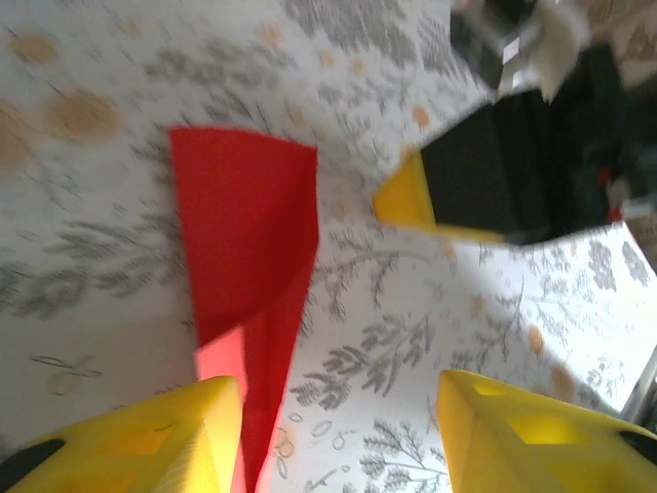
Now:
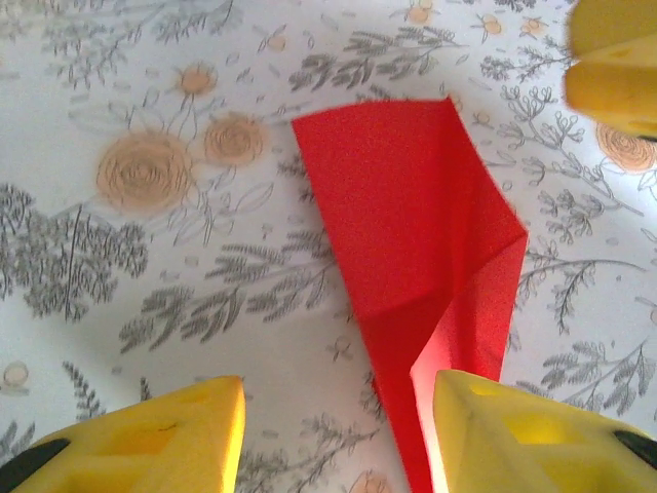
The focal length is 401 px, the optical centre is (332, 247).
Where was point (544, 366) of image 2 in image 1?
[363, 332]
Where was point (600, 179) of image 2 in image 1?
hidden
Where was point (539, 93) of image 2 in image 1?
[362, 123]
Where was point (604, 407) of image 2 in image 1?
[403, 362]
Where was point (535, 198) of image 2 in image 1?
[357, 203]
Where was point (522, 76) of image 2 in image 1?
[349, 105]
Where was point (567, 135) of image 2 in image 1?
[381, 157]
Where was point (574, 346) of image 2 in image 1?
[384, 317]
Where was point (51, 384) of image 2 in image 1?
out of view
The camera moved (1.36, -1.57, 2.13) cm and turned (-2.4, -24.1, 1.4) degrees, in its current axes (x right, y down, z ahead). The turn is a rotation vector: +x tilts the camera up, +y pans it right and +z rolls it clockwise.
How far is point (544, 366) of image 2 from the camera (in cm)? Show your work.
Same point in image 1: (363, 332)
Lens distortion: small
Corrected for the turn = (363, 332) rotated by (2.4, 24.1, -1.4) degrees = (551, 321)
Disparity in y = 321 - 366 = -45 px
Pixels from centre = 321 - 247 = 74 px
Depth = (focal length * move down - pixels from centre * move ahead) / disparity = (401 * (-1.57) - 74 * 2.13) / (-45) = (-629.57 - 157.62) / (-45) = -787.19 / (-45) = 17.5 cm
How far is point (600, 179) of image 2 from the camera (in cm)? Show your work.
Same point in image 1: hidden, so can't triangulate
Depth ~ 21.8 cm
